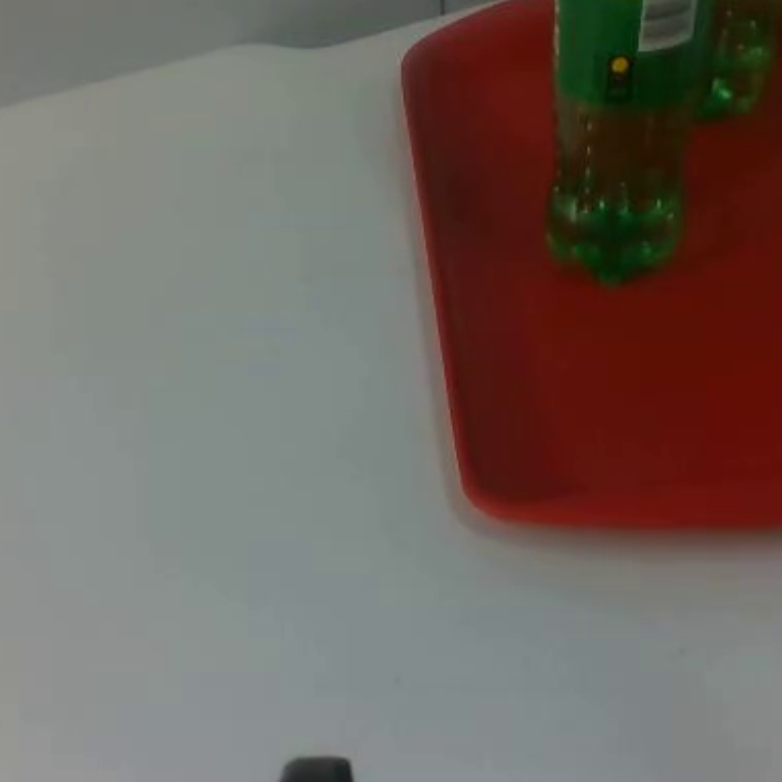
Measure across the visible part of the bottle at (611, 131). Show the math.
True size ≈ 5.4 cm
Edge pixels: (557, 130), (686, 133)
Size in pixels = sqrt((686 - 557)^2 + (133 - 130)^2) = 129 px
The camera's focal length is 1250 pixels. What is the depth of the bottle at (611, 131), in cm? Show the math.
Depth = focal length * true size / size in pixels = 1250 * 5.4 / 129 = 52.3 cm
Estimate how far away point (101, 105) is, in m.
0.708
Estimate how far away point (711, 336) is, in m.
0.556
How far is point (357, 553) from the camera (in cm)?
49.3
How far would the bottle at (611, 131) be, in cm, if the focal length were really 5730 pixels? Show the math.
Depth = focal length * true size / size in pixels = 5730 * 5.4 / 129 = 239.9 cm
